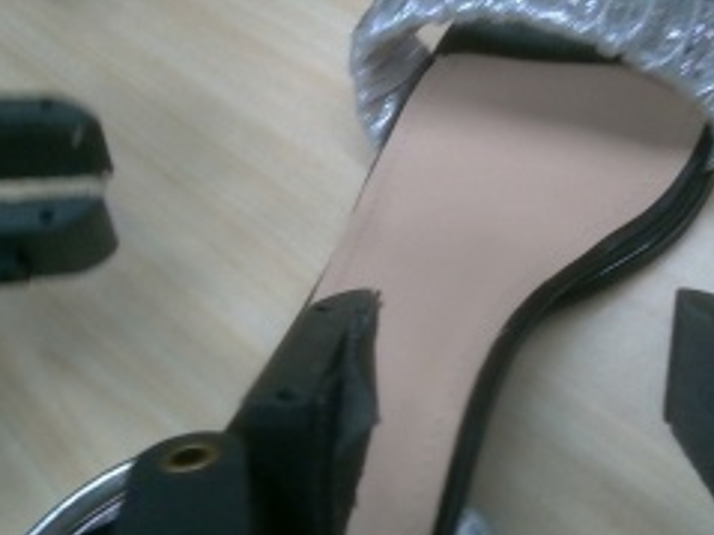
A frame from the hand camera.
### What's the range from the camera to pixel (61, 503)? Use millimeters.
Pixel (61, 503) sits about 188 mm away.

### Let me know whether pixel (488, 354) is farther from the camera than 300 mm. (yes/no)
no

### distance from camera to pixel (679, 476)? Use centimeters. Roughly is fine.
Maybe 13 cm.

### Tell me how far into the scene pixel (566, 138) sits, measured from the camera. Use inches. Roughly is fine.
It's about 6 in away.

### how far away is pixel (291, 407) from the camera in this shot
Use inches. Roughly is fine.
Estimated at 3 in.

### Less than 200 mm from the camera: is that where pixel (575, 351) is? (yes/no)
yes

